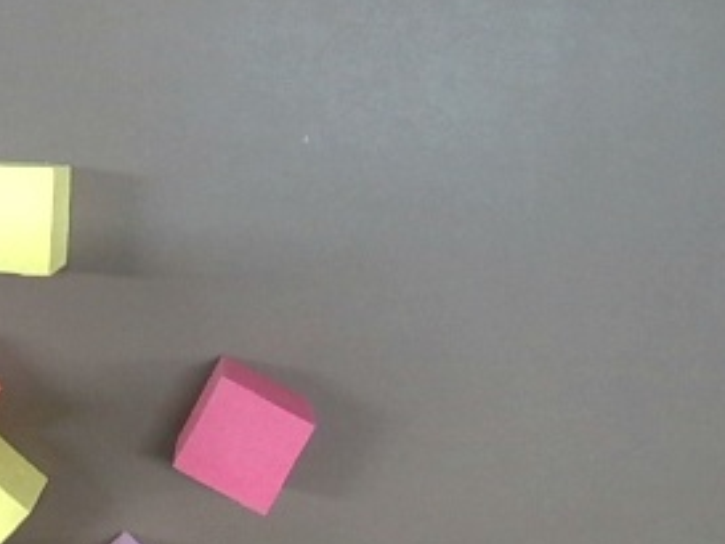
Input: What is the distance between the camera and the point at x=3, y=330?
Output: Roughly 59.9 cm.
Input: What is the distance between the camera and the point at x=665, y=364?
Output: Roughly 64.4 cm.
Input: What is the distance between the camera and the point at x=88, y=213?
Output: Roughly 59.5 cm.
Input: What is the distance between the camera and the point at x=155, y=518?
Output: Roughly 62.4 cm.
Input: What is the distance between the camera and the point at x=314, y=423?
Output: Roughly 56.7 cm.
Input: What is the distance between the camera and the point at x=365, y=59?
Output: Roughly 60.1 cm.
